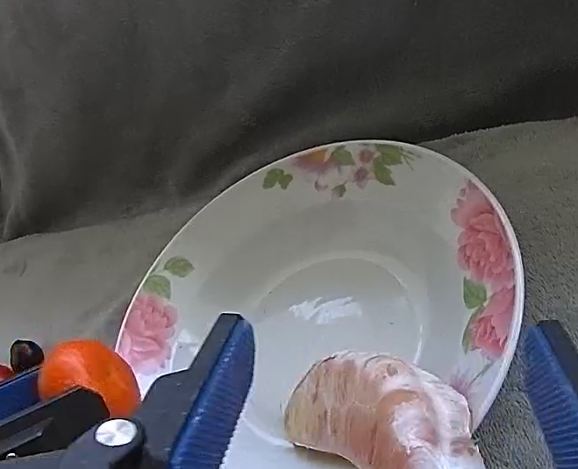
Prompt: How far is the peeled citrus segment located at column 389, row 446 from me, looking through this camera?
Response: 12.9 cm

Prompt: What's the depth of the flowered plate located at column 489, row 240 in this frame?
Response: 18.5 cm

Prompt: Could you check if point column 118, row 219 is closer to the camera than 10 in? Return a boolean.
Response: false

